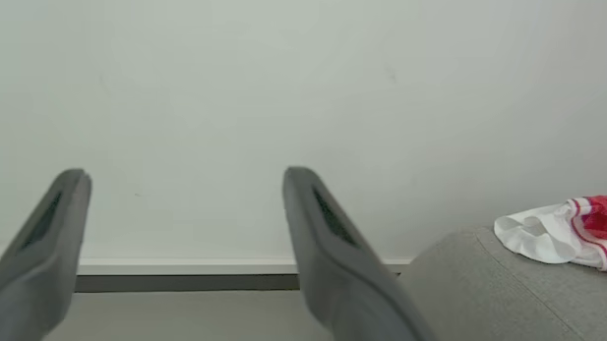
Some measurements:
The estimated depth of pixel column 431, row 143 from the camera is 89 centimetres.
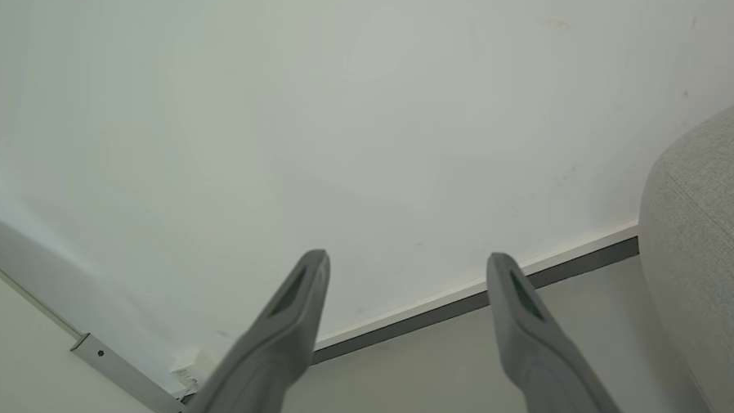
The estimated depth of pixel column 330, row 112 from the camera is 65 centimetres.
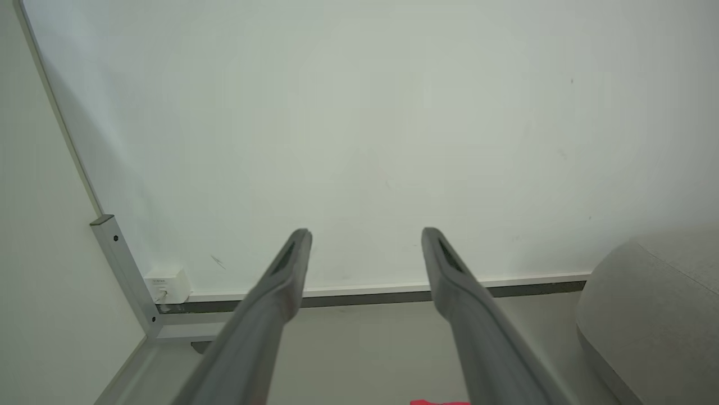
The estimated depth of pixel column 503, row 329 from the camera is 7 centimetres.
